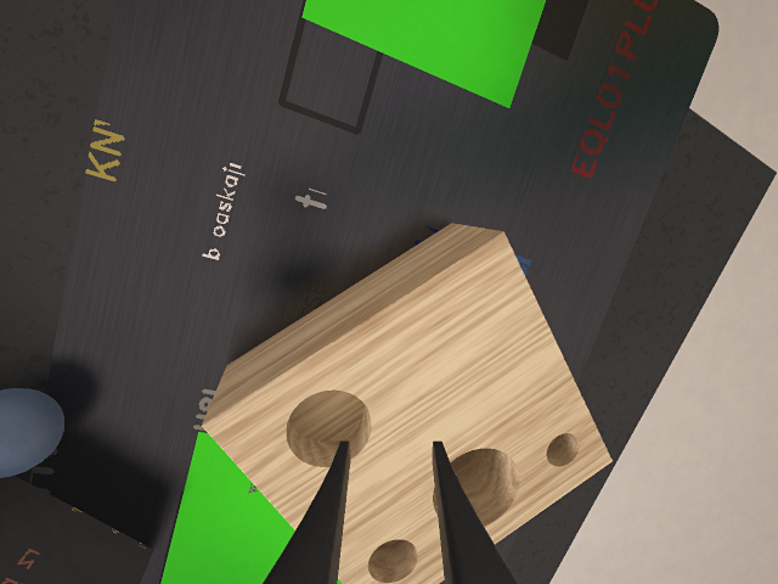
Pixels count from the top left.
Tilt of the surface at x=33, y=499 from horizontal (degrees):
90
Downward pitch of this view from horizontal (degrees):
72
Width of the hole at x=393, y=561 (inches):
1
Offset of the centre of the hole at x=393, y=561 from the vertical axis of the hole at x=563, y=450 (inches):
4
